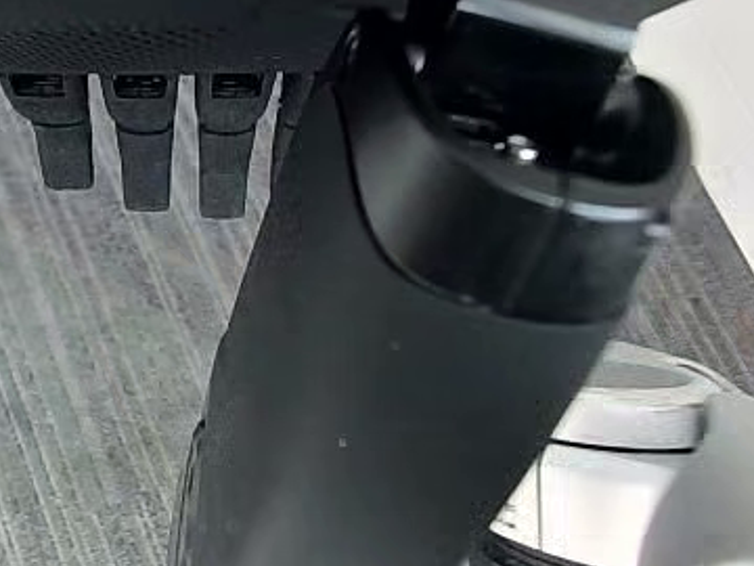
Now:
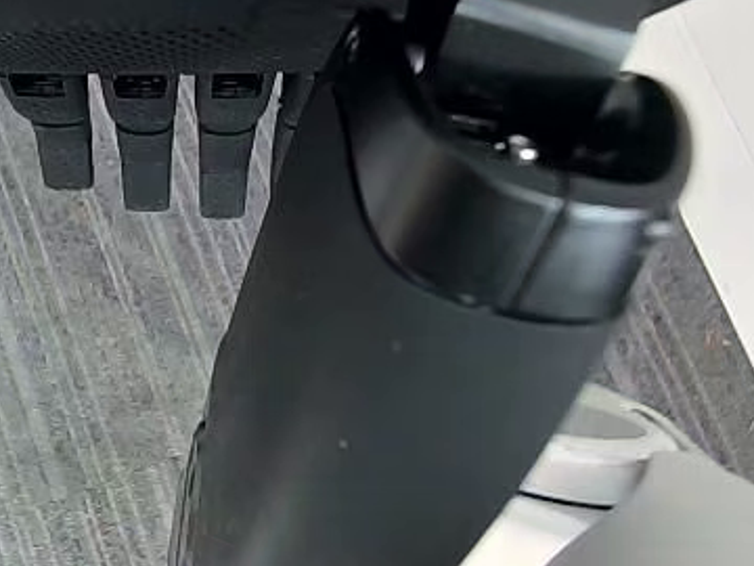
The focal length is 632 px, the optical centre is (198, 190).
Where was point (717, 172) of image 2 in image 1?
[744, 155]
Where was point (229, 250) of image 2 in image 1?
hidden
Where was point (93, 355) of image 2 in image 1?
[140, 361]
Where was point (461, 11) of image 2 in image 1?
on the gripper
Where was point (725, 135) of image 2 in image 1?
[750, 117]
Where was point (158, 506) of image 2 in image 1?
hidden
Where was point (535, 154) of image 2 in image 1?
on the gripper
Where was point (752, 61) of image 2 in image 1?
out of view
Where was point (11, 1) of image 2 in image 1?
on the gripper
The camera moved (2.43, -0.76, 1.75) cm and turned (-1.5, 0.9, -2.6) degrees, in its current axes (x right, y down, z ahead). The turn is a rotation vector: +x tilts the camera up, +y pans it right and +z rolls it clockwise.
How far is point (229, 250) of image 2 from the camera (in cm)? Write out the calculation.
Same point in image 1: hidden, so can't triangulate
Estimated depth ≈ 55.3 cm
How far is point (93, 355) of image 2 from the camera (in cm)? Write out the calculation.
Same point in image 1: (140, 361)
Lens distortion: small
With the camera's turn undone = (140, 361) rotated by (1.5, -0.9, 2.6) degrees = (123, 341)
Parallax in x = 123 − 93 = 30 px
Pixels from centre = 123 − 198 = -75 px
Depth = (focal length × move right − pixels from centre × move ahead) / parallax = (632 × 2.43 − (-75) × 1.75) / 30 = (1535.76 − (-131.25)) / 30 = 1667.01 / 30 = 55.6 cm
